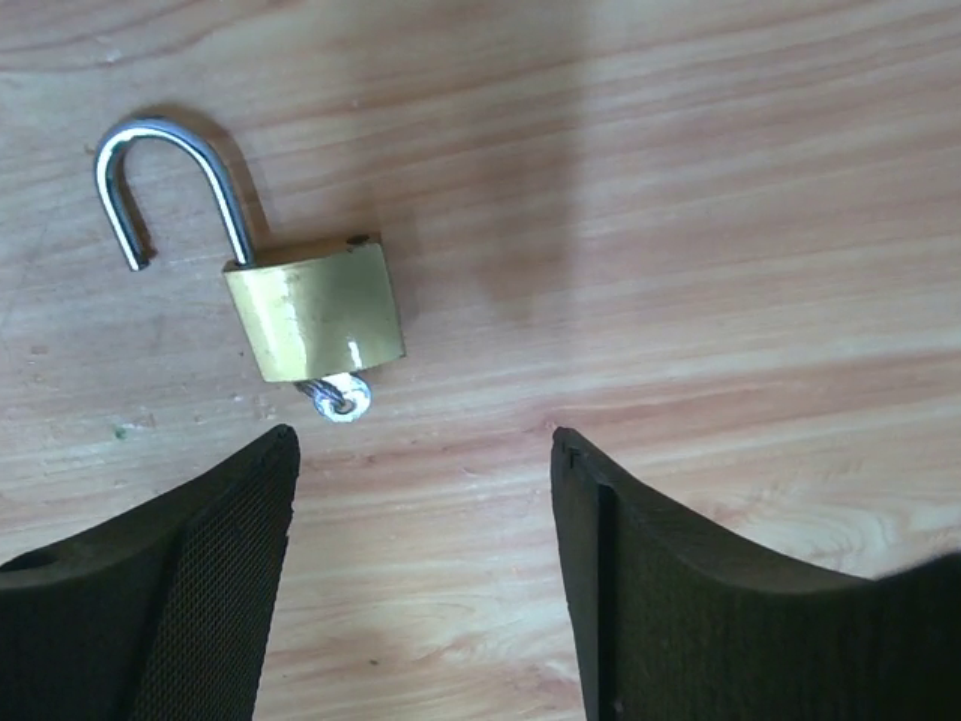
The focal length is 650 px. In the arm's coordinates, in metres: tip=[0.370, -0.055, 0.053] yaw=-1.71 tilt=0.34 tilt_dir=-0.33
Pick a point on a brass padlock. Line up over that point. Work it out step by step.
Brass padlock: at (314, 299)
Spot straight below the gripper: (422, 365)
Offset right in the picture ≈ -0.025 m
Offset up in the picture ≈ 0.027 m
Picture right, in the arm's axes = (cos(yaw), sin(yaw)) = (cos(-1.71), sin(-1.71)) = (-0.139, -0.990)
Picture up, in the arm's axes = (-sin(yaw), cos(yaw)) = (0.990, -0.139)
Move = offset right * picture right + offset up * picture up = -0.025 * (-0.139, -0.990) + 0.027 * (0.990, -0.139) = (0.030, 0.021) m
Target = tip + move = (0.370, -0.055) + (0.030, 0.021) = (0.400, -0.034) m
Distance to move = sqrt(0.030^2 + 0.021^2) = 0.037 m
Lined up before moving (within 0.02 m)? 0.037 >= 0.02, so no
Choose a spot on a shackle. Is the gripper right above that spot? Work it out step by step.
Shackle: at (159, 128)
Spot straight below the gripper: (422, 365)
Offset right in the picture ≈ -0.053 m
Offset up in the picture ≈ 0.065 m
Picture right, in the arm's axes = (cos(yaw), sin(yaw)) = (cos(-1.71), sin(-1.71)) = (-0.139, -0.990)
Picture up, in the arm's axes = (-sin(yaw), cos(yaw)) = (0.990, -0.139)
Move = offset right * picture right + offset up * picture up = -0.053 * (-0.139, -0.990) + 0.065 * (0.990, -0.139) = (0.072, 0.043) m
Target = tip + move = (0.370, -0.055) + (0.072, 0.043) = (0.442, -0.012) m
Distance to move = sqrt(0.072^2 + 0.043^2) = 0.084 m
Lined up (within 0.02 m)? 0.084 >= 0.02, so no
